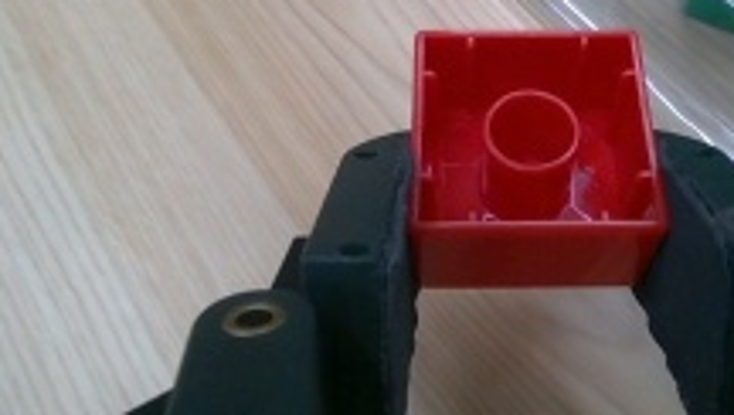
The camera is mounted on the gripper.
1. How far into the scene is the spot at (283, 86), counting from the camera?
16.4 centimetres
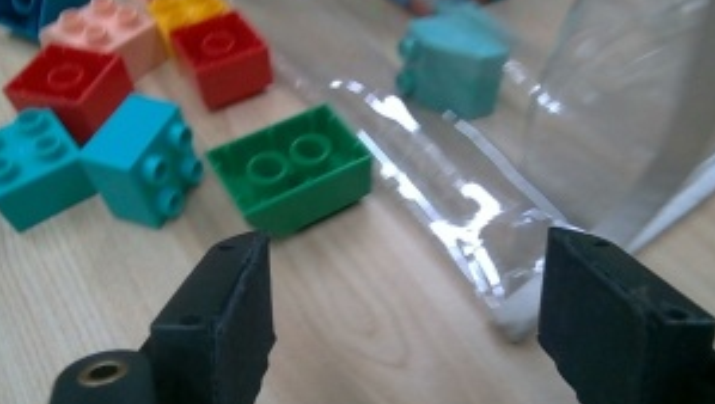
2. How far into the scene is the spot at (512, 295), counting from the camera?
15.7 centimetres
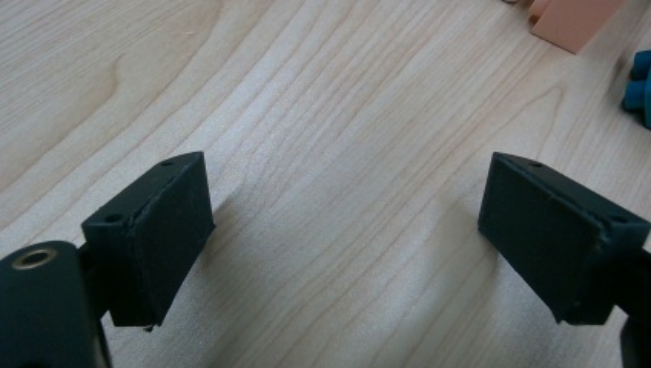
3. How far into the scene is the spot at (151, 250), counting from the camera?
6.4 centimetres
